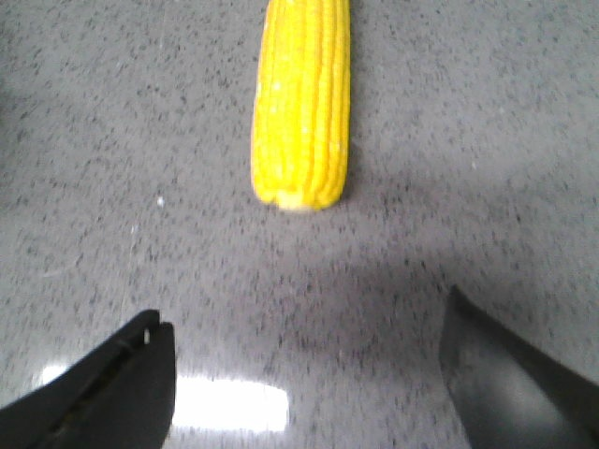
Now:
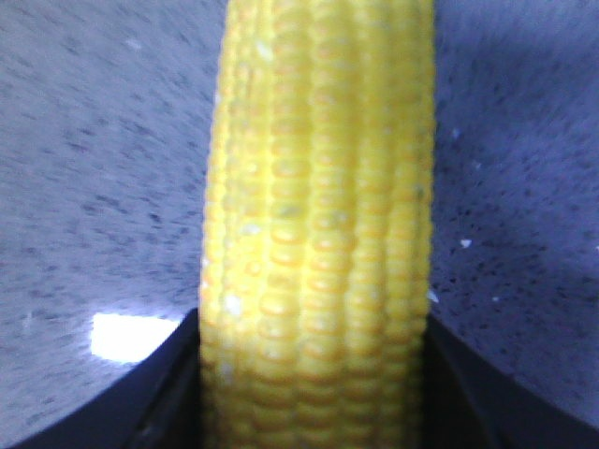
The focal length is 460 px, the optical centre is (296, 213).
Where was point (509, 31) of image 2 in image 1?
out of view
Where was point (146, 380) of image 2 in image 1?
on the gripper
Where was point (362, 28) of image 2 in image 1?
out of view
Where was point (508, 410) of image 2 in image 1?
on the gripper
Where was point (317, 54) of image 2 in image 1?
out of view
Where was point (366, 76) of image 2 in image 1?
out of view
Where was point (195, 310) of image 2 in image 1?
on the gripper
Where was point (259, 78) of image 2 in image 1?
out of view
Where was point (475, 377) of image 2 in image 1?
on the gripper
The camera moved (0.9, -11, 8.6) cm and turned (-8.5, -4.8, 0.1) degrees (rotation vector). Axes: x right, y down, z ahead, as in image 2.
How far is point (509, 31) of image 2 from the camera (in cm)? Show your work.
Match in image 1: out of view, so can't triangulate
Depth ≈ 17.4 cm
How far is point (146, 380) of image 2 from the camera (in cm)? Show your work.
Match in image 1: it moves with the camera, so can't triangulate
Depth ≈ 8.1 cm
